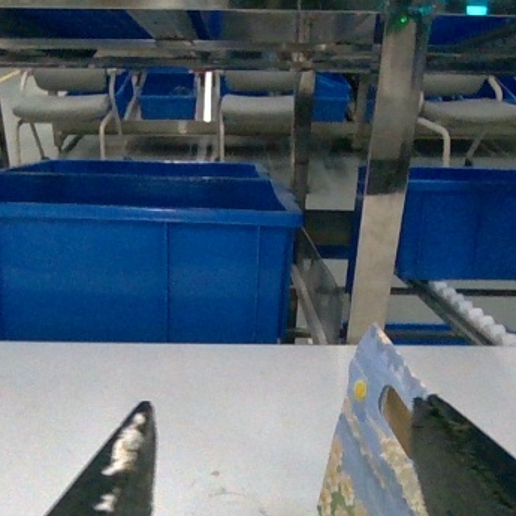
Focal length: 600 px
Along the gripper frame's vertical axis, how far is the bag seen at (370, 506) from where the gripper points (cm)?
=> down 20.8
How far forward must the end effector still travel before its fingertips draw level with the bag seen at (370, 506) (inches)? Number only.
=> 5.8
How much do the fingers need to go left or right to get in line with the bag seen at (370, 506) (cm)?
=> right 6.9
